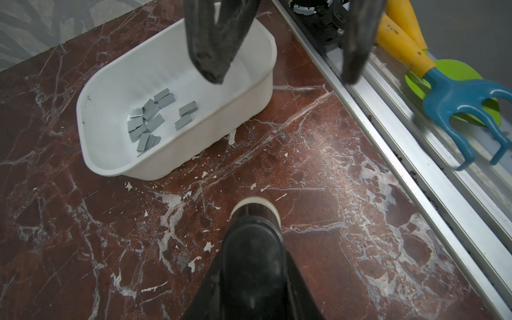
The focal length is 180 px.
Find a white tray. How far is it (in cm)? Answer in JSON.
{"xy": [155, 67], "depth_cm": 27.2}
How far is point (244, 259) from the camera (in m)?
0.070
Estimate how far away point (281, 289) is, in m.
0.068
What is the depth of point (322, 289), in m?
0.172
